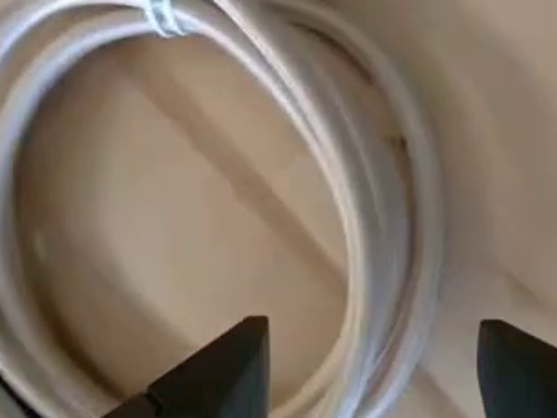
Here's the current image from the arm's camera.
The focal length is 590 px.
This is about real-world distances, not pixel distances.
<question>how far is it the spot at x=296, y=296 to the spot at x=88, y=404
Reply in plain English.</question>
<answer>Taking depth into account, the spot at x=296, y=296 and the spot at x=88, y=404 are 8.0 centimetres apart.</answer>
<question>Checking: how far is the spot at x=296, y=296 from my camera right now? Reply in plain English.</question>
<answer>The distance between the camera and the spot at x=296, y=296 comes out to 16.7 centimetres.</answer>
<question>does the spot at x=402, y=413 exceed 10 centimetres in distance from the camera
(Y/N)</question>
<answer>Y</answer>
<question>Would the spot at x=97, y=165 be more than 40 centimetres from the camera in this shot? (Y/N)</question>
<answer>N</answer>
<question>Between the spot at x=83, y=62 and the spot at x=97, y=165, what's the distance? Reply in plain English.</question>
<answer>Taking depth into account, the spot at x=83, y=62 and the spot at x=97, y=165 are 2.9 centimetres apart.</answer>
